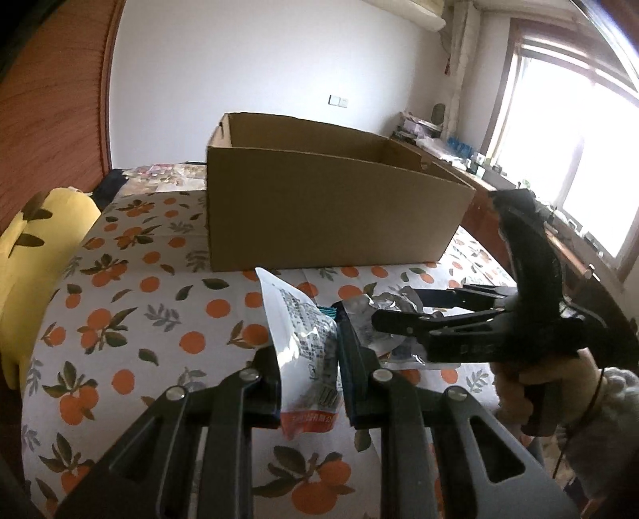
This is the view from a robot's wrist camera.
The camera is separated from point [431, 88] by 175.0 centimetres.
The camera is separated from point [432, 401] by 6.8 centimetres.
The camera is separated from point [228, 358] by 16.4 centimetres.
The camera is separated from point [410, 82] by 168.9 centimetres.
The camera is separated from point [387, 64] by 154.1 centimetres.
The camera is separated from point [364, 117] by 187.1 centimetres.
